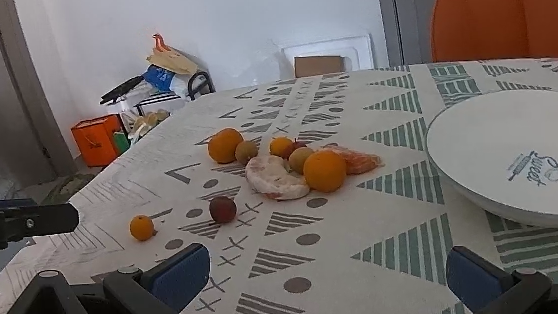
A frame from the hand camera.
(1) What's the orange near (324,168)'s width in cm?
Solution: 3.7
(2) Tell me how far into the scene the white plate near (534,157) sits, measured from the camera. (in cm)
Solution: 30.3
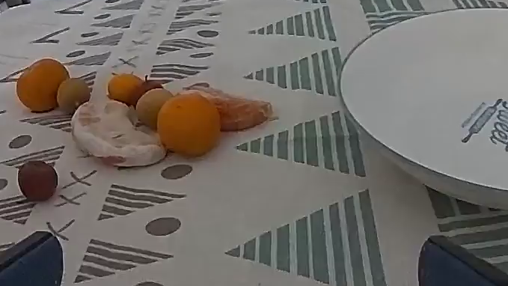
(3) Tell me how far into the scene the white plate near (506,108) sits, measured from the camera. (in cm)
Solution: 32.1
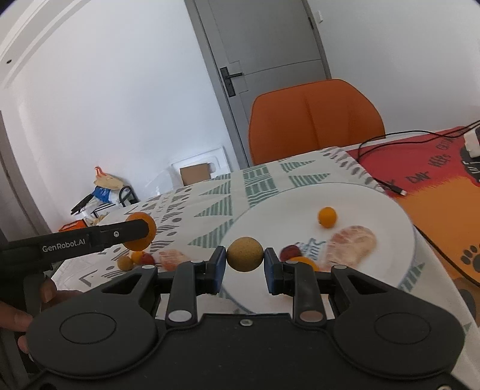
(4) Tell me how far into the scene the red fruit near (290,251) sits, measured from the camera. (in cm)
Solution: 22.0
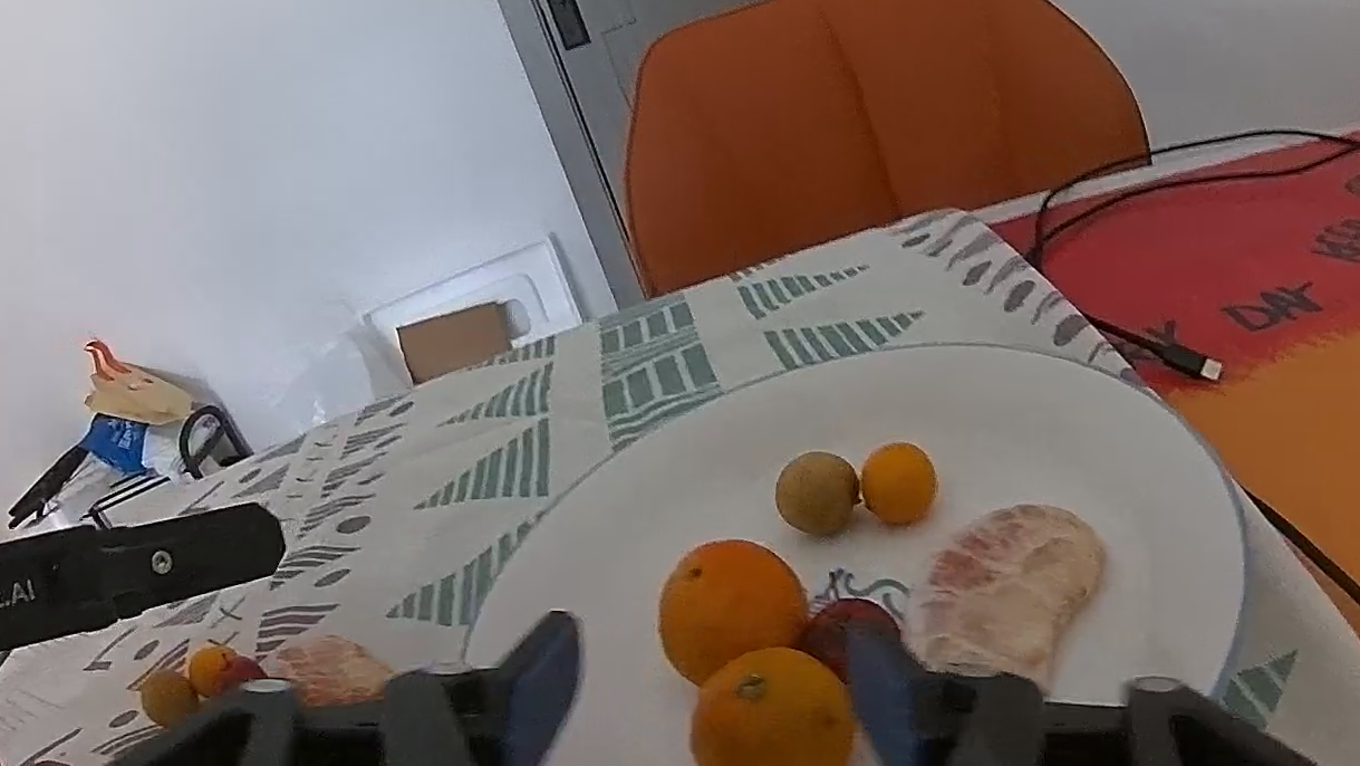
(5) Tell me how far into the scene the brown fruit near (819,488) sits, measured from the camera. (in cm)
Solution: 24.4
